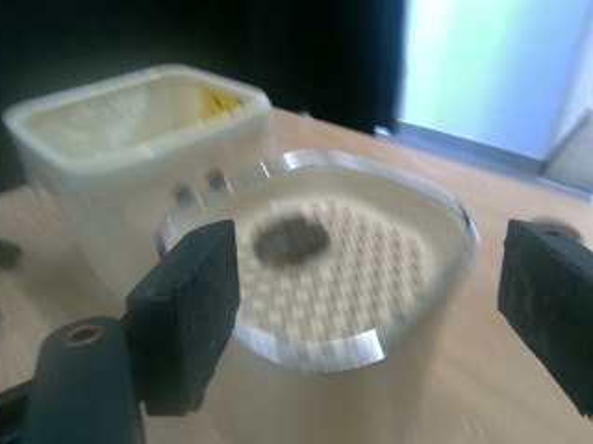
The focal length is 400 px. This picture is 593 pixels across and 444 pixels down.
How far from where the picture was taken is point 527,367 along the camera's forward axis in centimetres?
27.1

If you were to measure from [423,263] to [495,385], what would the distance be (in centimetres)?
12.0

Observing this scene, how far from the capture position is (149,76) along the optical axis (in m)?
0.403

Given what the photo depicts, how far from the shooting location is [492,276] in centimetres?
34.6

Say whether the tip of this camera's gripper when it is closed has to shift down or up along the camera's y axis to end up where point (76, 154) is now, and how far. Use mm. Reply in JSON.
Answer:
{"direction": "up", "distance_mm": 64}

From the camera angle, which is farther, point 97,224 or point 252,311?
point 97,224

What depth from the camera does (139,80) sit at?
397mm

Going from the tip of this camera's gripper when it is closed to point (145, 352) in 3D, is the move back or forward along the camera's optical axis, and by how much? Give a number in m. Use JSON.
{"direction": "back", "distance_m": 0.042}

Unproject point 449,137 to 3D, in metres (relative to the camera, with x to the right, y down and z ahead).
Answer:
(0.758, -0.418, 1.930)

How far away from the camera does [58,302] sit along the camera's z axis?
37.4 cm

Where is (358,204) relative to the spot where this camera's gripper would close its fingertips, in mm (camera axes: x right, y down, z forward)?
(22, -18, 155)

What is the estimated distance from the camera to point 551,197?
0.442 meters

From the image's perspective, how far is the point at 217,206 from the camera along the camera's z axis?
25.4 cm

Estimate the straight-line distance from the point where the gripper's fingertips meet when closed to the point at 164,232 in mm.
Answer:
133

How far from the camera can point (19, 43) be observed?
1023mm

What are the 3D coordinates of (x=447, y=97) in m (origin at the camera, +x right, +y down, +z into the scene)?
(0.712, -0.590, 1.833)

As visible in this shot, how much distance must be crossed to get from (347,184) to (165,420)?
19.5cm

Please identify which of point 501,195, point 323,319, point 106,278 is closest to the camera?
point 323,319

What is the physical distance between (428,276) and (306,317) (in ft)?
0.225

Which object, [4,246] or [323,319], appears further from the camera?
[4,246]

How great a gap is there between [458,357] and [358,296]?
5.26 inches

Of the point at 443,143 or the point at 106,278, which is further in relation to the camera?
the point at 443,143

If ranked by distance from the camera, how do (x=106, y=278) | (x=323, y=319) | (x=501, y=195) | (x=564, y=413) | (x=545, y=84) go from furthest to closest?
(x=545, y=84)
(x=501, y=195)
(x=106, y=278)
(x=564, y=413)
(x=323, y=319)

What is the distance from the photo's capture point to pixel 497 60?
1.624 metres

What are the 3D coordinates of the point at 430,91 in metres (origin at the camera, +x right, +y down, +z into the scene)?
(0.643, -0.625, 1.868)

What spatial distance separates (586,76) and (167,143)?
2.115 m

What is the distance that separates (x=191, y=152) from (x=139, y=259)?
0.088m
